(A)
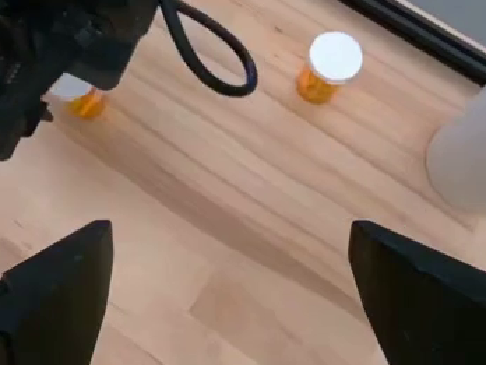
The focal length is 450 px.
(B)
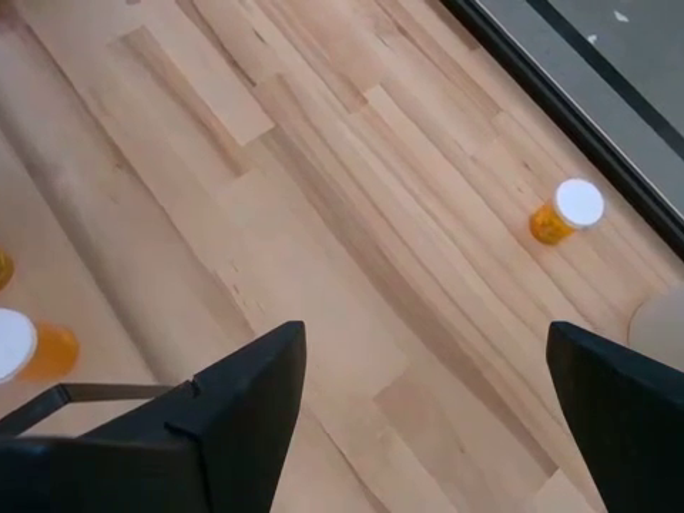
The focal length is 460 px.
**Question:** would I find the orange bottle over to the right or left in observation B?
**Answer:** Left.

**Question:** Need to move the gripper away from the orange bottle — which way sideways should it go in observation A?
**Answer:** Left.

